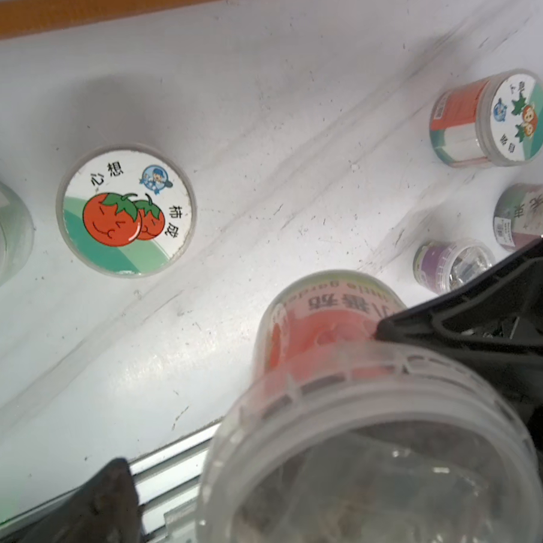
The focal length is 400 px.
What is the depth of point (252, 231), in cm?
38.2
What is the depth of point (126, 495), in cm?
9.3
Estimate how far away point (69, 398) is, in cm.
34.2
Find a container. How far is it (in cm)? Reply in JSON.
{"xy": [488, 117], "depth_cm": 37.0}
